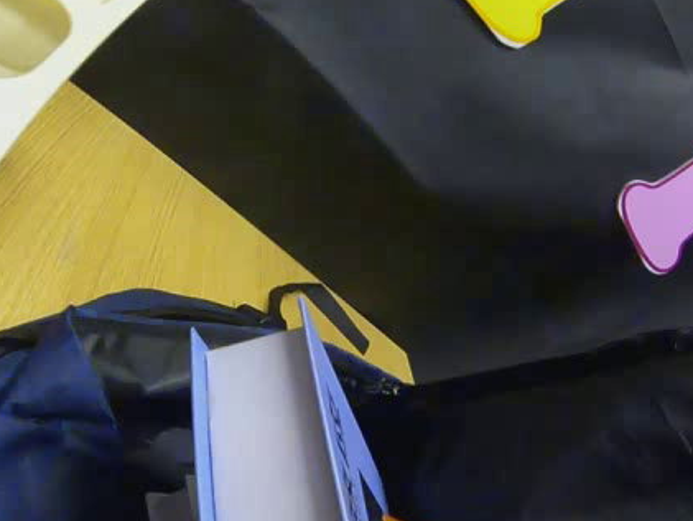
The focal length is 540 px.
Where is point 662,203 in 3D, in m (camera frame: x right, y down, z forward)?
(0.380, -0.089, 0.550)

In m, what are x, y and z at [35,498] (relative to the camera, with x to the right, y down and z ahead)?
(-0.126, 0.107, 0.165)

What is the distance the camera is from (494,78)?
471 millimetres

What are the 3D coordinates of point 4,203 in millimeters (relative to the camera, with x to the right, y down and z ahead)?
(-218, -49, 286)

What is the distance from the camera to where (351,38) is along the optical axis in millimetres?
434

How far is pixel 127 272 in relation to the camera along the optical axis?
1.179 ft

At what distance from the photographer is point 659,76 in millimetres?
473

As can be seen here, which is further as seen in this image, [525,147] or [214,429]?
[525,147]

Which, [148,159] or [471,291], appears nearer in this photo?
[148,159]

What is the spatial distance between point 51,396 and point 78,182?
0.228 metres

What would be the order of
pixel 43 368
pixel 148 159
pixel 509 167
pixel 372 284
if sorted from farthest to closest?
pixel 372 284, pixel 509 167, pixel 148 159, pixel 43 368

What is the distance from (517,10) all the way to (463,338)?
0.466m

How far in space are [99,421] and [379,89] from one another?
395 millimetres

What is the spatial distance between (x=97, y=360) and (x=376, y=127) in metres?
0.365

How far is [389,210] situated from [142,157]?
0.844ft

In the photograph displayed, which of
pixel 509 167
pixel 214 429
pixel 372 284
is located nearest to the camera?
pixel 214 429

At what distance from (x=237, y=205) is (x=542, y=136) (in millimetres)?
328

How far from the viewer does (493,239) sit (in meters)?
0.589

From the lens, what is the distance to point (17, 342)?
0.668ft

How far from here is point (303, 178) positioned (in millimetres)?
523

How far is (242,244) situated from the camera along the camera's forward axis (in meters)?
0.527

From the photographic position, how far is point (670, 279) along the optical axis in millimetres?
635

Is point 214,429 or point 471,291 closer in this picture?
point 214,429
